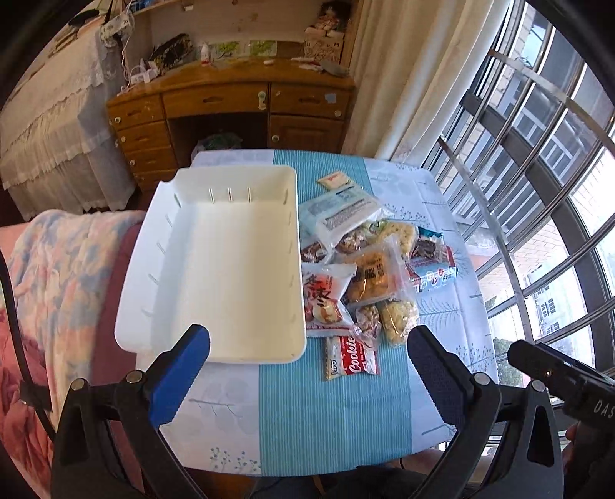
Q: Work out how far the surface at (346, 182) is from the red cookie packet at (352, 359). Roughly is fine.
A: 36 cm
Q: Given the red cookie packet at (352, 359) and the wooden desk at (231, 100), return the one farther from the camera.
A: The wooden desk
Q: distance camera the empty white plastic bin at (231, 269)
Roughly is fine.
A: 37 cm
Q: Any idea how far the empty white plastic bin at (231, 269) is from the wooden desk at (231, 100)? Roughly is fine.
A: 82 cm
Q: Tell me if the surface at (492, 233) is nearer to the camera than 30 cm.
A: No
